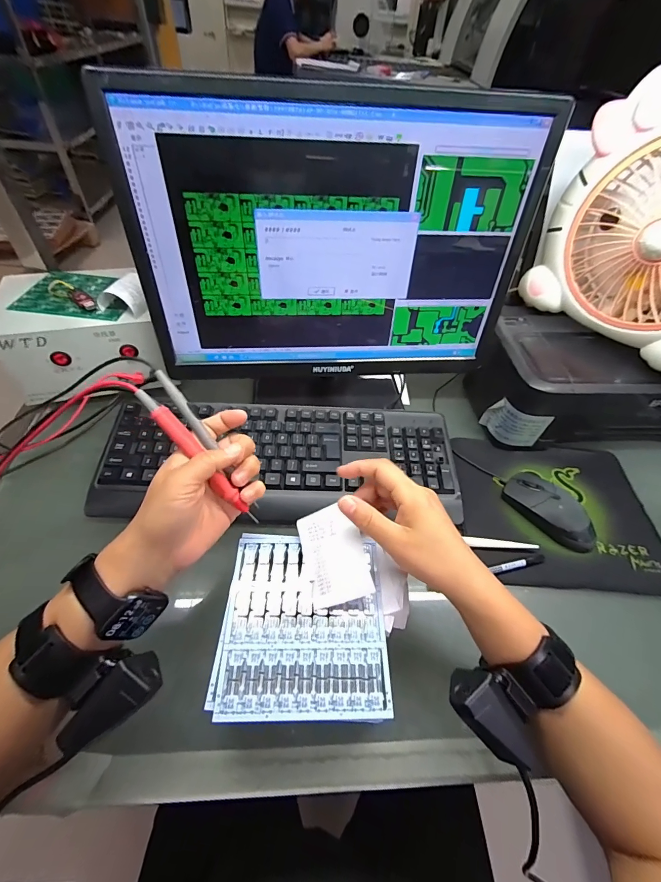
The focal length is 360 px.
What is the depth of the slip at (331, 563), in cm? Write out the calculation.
Edge pixels: (322, 508), (349, 602)
Real size ~ 8.7 cm
Apparent size = sqrt((349 - 322)**2 + (602 - 508)**2) = 98 px
Distance = focal length * real size / apparent size = 360 * 8.7 / 98 = 32.0 cm
